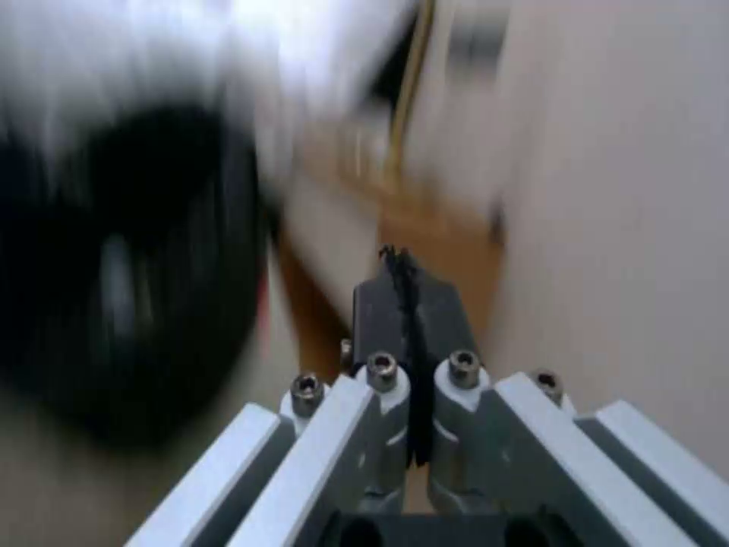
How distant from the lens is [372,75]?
1.060 m

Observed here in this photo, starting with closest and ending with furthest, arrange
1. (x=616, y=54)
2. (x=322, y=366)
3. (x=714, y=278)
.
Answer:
(x=714, y=278), (x=616, y=54), (x=322, y=366)

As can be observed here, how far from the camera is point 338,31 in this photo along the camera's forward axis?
3.241ft

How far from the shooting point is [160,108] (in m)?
0.700

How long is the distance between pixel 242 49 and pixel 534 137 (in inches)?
24.32

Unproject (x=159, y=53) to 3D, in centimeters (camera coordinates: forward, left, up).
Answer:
(68.3, 38.3, 31.2)

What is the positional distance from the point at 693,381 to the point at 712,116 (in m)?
0.305

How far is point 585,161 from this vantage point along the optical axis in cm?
70.9

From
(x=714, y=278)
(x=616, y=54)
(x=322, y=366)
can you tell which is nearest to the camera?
(x=714, y=278)

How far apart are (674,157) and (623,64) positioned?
0.163m

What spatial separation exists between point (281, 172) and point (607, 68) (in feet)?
2.287

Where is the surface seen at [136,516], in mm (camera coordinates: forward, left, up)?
(570, 354, -279)

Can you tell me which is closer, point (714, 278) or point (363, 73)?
point (714, 278)

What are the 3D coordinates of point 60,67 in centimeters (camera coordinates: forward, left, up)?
(63.1, 52.3, 27.1)

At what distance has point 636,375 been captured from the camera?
61.8 centimetres

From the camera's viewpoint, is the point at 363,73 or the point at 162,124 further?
the point at 363,73

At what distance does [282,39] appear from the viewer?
0.948 m

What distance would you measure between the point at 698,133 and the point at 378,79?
74.2 centimetres

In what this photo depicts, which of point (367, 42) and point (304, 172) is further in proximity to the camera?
point (367, 42)

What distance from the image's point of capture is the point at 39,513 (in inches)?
20.83

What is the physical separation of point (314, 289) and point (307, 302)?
34 mm

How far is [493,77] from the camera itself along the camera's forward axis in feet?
2.944

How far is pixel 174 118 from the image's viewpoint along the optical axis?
28.09 inches
